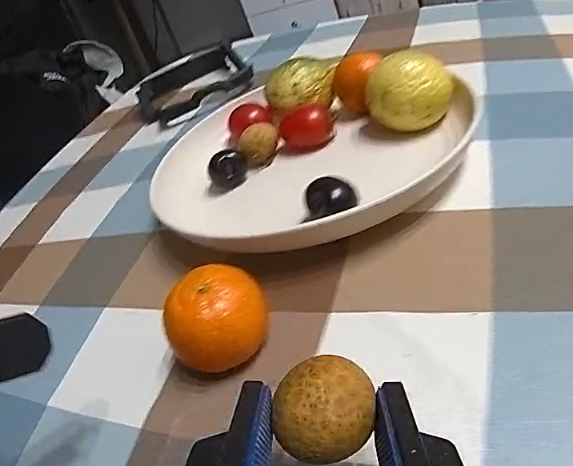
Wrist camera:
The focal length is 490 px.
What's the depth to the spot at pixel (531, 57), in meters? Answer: The spot at pixel (531, 57) sits about 0.352 meters away.
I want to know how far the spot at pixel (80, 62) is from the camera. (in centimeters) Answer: Its depth is about 112.0 centimeters.
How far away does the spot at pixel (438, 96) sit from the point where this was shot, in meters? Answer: I'd estimate 0.276 meters.
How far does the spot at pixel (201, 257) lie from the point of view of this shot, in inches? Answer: Approximately 10.8 inches.
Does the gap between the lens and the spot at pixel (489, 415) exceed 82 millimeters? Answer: yes
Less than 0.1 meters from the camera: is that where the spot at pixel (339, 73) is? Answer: no
